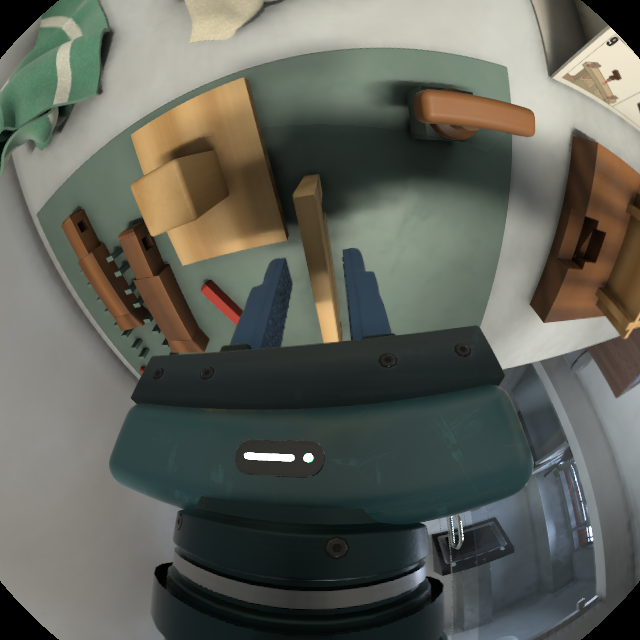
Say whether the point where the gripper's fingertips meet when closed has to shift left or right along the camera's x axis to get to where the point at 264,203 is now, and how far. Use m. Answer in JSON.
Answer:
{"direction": "left", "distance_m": 0.040}

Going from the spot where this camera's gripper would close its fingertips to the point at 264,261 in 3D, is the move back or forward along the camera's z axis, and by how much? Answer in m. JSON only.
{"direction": "forward", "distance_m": 0.075}

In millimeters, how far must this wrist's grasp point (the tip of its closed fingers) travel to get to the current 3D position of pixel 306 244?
16

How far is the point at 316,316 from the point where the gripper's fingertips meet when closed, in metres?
0.121

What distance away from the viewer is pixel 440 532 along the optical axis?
6.445ft

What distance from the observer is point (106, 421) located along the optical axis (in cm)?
30.7

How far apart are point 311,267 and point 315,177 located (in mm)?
69

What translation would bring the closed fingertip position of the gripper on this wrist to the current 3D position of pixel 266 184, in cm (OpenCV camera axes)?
(-3.8, -6.9, 1.5)

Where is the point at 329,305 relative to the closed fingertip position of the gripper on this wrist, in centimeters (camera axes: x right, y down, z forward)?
(0.9, 2.2, 1.8)

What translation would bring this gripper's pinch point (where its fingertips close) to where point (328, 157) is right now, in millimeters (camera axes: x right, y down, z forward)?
(9, -91, 12)

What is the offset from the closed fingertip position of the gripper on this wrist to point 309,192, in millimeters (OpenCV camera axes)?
(-3, -35, -30)

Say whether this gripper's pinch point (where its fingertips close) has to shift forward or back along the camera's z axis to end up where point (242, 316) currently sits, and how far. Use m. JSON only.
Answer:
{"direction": "back", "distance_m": 0.043}

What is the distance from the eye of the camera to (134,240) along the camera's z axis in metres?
0.180

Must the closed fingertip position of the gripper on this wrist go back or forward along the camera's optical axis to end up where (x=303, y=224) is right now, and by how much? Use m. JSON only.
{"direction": "back", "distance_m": 0.019}

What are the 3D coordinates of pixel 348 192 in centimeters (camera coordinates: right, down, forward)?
(2.3, -10.1, 17.9)

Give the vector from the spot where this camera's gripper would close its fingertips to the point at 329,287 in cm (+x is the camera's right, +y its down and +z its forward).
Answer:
(0.8, 1.1, 0.9)

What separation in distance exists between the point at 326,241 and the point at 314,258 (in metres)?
0.027

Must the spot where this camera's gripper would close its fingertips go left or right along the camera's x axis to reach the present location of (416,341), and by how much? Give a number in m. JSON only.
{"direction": "right", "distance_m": 0.028}

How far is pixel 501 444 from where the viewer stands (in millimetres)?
37

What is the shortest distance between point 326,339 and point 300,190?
0.358 feet
